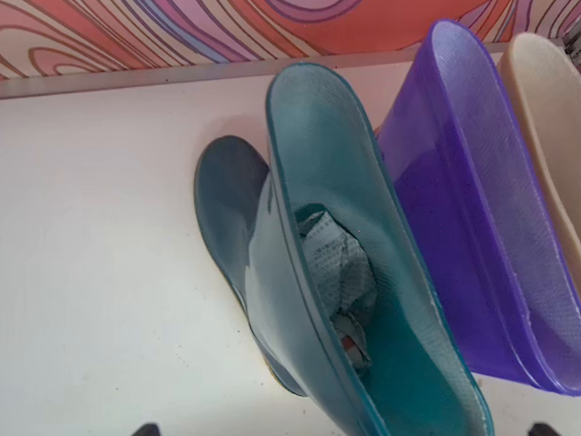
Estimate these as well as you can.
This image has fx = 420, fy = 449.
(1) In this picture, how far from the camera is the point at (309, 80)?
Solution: 18.0 cm
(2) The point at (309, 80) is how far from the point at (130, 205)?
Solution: 31.2 cm
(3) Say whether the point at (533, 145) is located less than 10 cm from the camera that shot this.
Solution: No
